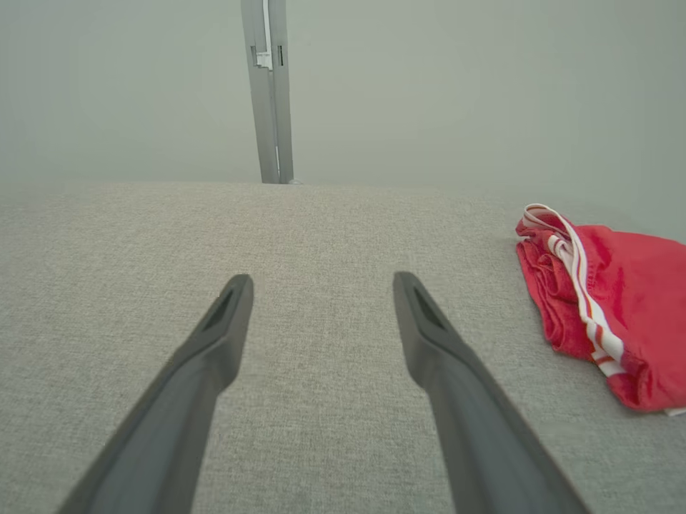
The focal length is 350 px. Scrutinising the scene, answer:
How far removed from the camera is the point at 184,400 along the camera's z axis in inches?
2.66

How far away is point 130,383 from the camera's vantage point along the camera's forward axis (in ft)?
0.639

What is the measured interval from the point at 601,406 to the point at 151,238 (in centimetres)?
35.3

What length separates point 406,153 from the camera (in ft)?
2.385

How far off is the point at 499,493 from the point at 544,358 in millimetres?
202

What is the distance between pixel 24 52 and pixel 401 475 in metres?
0.959

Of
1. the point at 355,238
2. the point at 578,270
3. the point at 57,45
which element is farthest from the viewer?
the point at 57,45

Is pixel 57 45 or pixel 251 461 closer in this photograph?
pixel 251 461

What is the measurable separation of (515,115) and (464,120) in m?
0.091

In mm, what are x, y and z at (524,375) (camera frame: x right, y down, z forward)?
(107, 70, 219)

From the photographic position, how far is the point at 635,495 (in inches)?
6.70

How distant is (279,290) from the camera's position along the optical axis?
26.2cm

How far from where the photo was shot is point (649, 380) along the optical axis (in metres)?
0.198

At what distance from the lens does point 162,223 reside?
1.108 feet

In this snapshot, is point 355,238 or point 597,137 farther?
point 597,137

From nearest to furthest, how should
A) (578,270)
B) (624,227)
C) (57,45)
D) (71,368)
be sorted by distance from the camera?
(71,368)
(578,270)
(624,227)
(57,45)

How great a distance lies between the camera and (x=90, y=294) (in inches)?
9.78

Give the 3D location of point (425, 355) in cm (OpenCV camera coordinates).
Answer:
(1.9, 2.3, 8.4)

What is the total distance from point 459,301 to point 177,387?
23.0 cm

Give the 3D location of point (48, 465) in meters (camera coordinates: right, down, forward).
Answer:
(-0.147, 0.105, 0.159)

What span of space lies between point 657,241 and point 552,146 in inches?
18.72

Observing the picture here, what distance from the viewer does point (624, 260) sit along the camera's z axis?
275 mm

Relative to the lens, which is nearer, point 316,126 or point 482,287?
point 482,287
